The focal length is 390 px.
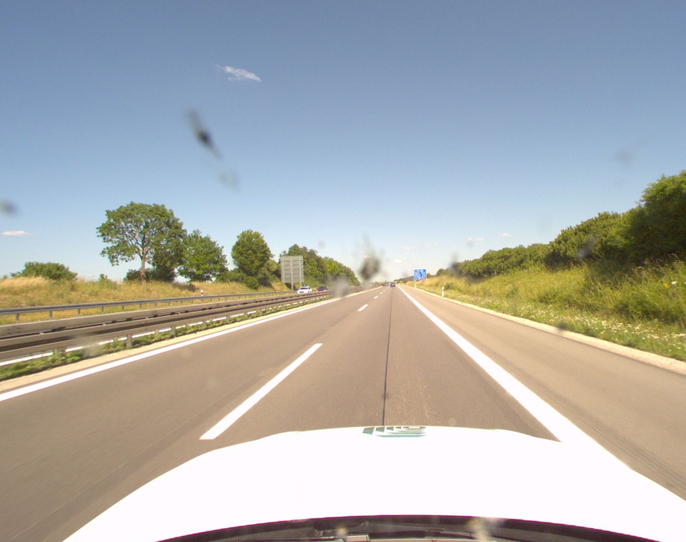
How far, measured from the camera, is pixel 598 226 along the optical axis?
827 inches

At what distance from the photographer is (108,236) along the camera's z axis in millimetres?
45150

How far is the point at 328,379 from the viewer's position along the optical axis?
243 inches

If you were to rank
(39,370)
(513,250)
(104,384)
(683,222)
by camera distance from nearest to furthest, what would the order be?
(104,384) < (39,370) < (683,222) < (513,250)

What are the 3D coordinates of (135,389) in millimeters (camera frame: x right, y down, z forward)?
(-3005, 1736, 6085)

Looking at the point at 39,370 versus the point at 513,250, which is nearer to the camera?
the point at 39,370

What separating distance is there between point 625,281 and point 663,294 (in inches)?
145

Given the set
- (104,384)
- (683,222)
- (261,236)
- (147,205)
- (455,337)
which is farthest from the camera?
(261,236)

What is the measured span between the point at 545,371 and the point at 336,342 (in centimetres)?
533

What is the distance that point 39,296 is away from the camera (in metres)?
29.2

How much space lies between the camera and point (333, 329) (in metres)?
12.8

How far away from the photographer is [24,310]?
76.7ft

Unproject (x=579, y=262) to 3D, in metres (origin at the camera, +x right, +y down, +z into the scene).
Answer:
(14.59, -0.52, 22.23)

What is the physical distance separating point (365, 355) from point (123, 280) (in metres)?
46.2

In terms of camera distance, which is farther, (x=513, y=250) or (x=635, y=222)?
(x=513, y=250)

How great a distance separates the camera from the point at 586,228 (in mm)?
23580

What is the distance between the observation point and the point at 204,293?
50212 millimetres

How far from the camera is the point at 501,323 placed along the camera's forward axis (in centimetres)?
1324

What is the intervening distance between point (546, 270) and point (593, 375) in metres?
23.0

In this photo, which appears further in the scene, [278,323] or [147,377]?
[278,323]

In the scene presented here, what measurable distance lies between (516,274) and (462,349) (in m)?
25.1

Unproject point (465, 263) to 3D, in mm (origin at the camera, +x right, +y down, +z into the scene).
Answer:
(19150, -1169, 57881)

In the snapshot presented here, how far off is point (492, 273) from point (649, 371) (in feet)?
108
